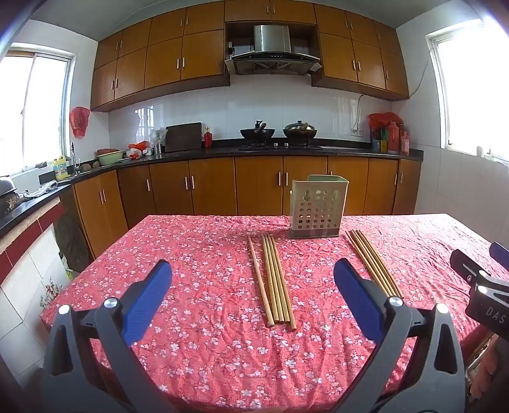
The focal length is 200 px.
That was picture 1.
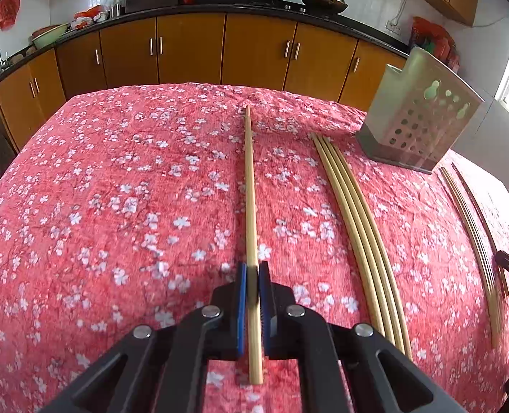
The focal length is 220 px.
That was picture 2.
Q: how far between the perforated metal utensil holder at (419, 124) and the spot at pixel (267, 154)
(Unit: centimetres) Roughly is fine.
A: roughly 17 cm
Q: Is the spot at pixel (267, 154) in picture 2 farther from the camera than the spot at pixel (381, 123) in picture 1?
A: nope
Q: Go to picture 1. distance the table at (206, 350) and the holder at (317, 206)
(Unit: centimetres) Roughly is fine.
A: roughly 36 cm
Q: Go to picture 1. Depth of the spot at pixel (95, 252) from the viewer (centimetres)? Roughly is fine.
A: roughly 115 cm
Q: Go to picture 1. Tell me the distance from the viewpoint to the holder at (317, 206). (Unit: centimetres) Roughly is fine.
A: roughly 43 cm
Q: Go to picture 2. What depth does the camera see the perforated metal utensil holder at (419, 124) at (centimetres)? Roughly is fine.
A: roughly 18 cm
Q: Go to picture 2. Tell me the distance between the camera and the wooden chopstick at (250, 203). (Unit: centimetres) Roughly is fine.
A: roughly 15 cm
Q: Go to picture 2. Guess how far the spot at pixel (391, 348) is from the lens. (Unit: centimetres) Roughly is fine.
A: roughly 5 cm
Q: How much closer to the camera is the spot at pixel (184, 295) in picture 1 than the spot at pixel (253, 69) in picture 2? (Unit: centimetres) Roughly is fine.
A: 82 cm
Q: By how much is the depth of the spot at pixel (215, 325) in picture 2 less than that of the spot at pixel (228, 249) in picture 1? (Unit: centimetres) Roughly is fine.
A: 35 cm
